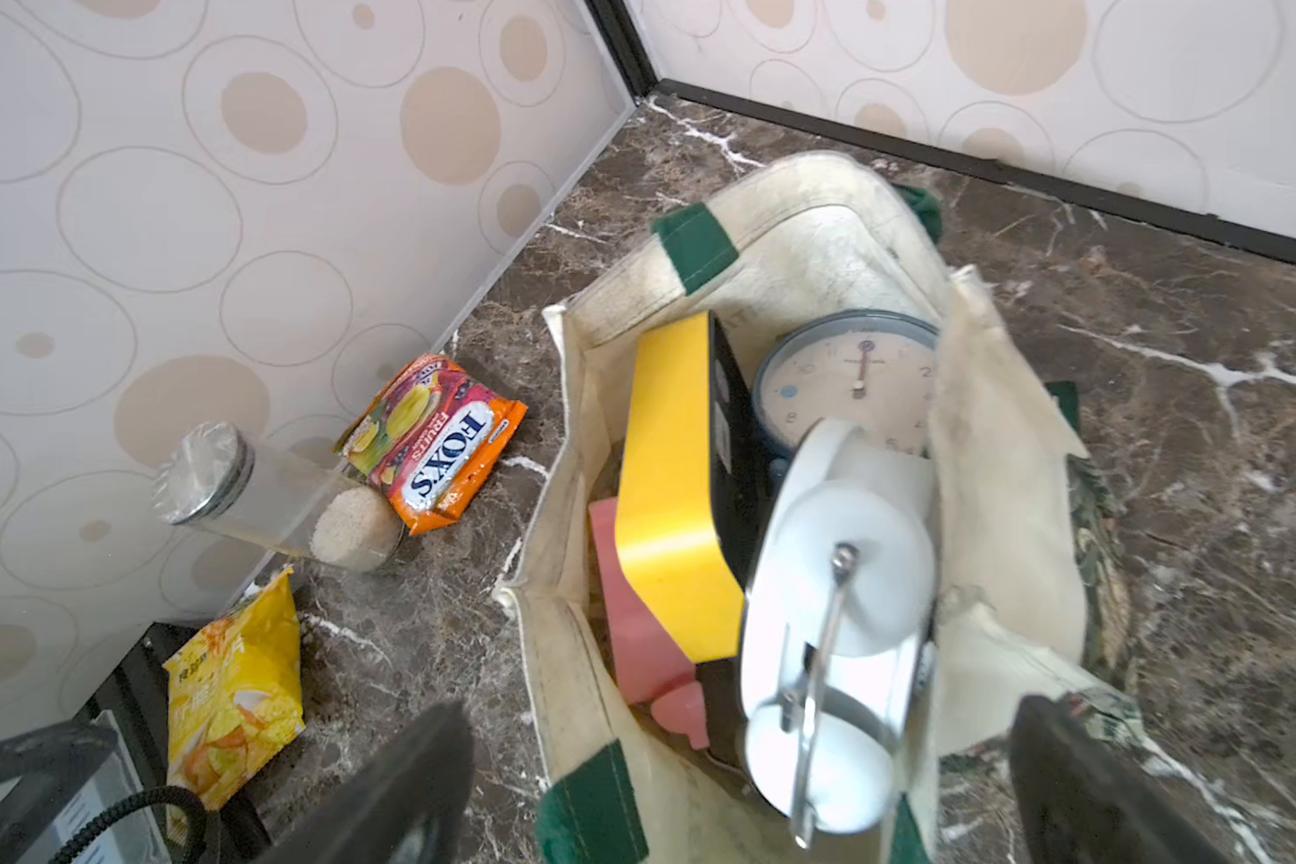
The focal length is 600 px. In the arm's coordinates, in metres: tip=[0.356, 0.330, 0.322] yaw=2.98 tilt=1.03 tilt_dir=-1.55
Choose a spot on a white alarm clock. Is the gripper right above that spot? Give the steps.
White alarm clock: at (841, 602)
Going straight down, the gripper lands at: (833, 752)
Gap right in the picture ~ 0.008 m
Gap up in the picture ~ 0.033 m
Picture right, in the arm's axes = (cos(yaw), sin(yaw)) = (cos(2.98), sin(2.98)) = (-0.987, 0.161)
Picture up, in the arm's axes = (-sin(yaw), cos(yaw)) = (-0.161, -0.987)
Move = gap right * picture right + gap up * picture up = 0.008 * (-0.987, 0.161) + 0.033 * (-0.161, -0.987) = (-0.013, -0.031) m
New position = tip + move = (0.356, 0.330) + (-0.013, -0.031) = (0.343, 0.299) m
Distance to move = sqrt((-0.013)**2 + (-0.031)**2) = 0.034 m
Lined up (within 0.02 m)? 0.034 >= 0.02, so no
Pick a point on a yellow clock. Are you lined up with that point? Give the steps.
Yellow clock: at (671, 491)
Going straight down, the gripper lands at: (833, 752)
Gap right in the picture ~ -0.062 m
Gap up in the picture ~ 0.086 m
Picture right, in the arm's axes = (cos(yaw), sin(yaw)) = (cos(2.98), sin(2.98)) = (-0.987, 0.161)
Picture up, in the arm's axes = (-sin(yaw), cos(yaw)) = (-0.161, -0.987)
Move = gap right * picture right + gap up * picture up = -0.062 * (-0.987, 0.161) + 0.086 * (-0.161, -0.987) = (0.047, -0.095) m
New position = tip + move = (0.356, 0.330) + (0.047, -0.095) = (0.403, 0.235) m
Distance to move = sqrt(0.047**2 + (-0.095)**2) = 0.106 m
Lined up (within 0.02 m)? 0.106 >= 0.02, so no
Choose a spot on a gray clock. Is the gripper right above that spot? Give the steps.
Gray clock: at (854, 388)
Going straight down, the gripper lands at: (833, 752)
Gap right in the picture ~ 0.012 m
Gap up in the picture ~ 0.145 m
Picture right, in the arm's axes = (cos(yaw), sin(yaw)) = (cos(2.98), sin(2.98)) = (-0.987, 0.161)
Picture up, in the arm's axes = (-sin(yaw), cos(yaw)) = (-0.161, -0.987)
Move = gap right * picture right + gap up * picture up = 0.012 * (-0.987, 0.161) + 0.145 * (-0.161, -0.987) = (-0.035, -0.141) m
New position = tip + move = (0.356, 0.330) + (-0.035, -0.141) = (0.321, 0.189) m
Distance to move = sqrt((-0.035)**2 + (-0.141)**2) = 0.145 m
Lined up (within 0.02 m)? 0.145 >= 0.02, so no
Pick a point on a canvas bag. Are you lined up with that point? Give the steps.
Canvas bag: at (810, 241)
Going straight down, the gripper lands at: (833, 752)
Gap right in the picture ~ -0.001 m
Gap up in the picture ~ 0.213 m
Picture right, in the arm's axes = (cos(yaw), sin(yaw)) = (cos(2.98), sin(2.98)) = (-0.987, 0.161)
Picture up, in the arm's axes = (-sin(yaw), cos(yaw)) = (-0.161, -0.987)
Move = gap right * picture right + gap up * picture up = -0.001 * (-0.987, 0.161) + 0.213 * (-0.161, -0.987) = (-0.033, -0.210) m
New position = tip + move = (0.356, 0.330) + (-0.033, -0.210) = (0.323, 0.120) m
Distance to move = sqrt((-0.033)**2 + (-0.210)**2) = 0.213 m
Lined up (within 0.02 m)? 0.213 >= 0.02, so no
